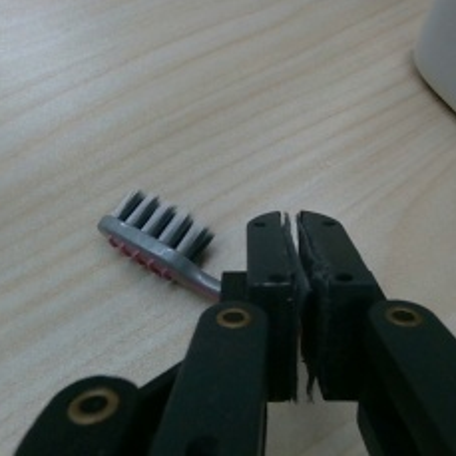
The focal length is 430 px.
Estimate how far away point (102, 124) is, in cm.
14.6
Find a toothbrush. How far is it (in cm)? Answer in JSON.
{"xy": [158, 243], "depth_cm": 11.7}
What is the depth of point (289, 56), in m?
0.163
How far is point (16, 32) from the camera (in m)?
0.162
